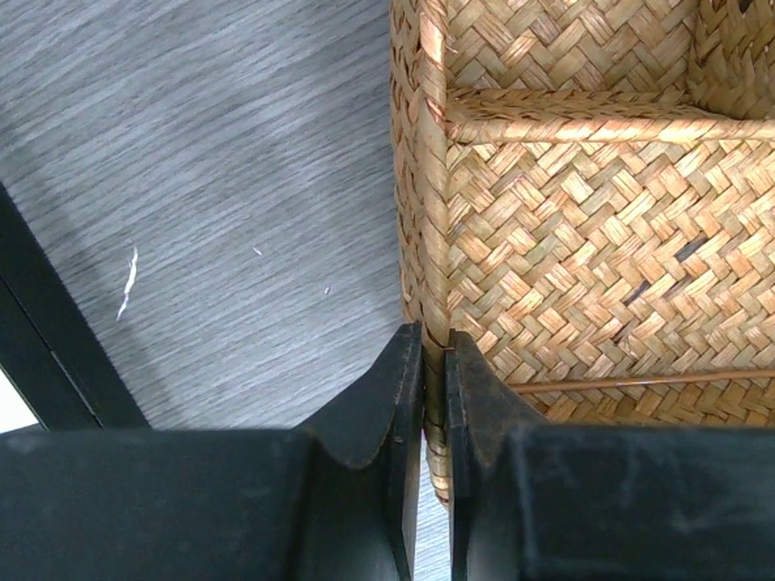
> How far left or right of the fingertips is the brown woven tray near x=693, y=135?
right by 0.052 m
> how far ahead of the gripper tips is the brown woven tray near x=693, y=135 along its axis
0.008 m
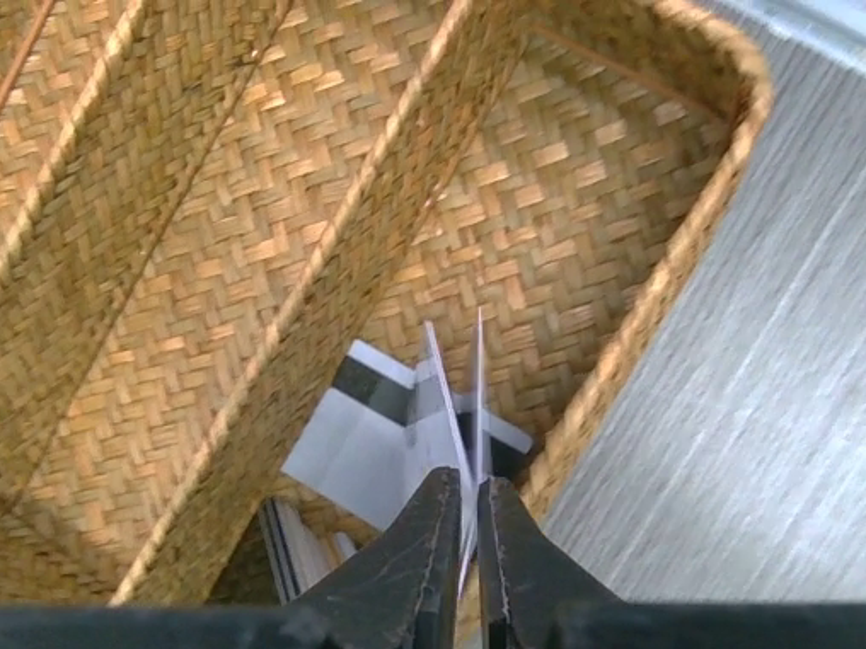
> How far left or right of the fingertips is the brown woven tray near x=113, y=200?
left by 0.117 m
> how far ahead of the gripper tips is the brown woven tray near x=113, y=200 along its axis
0.122 m
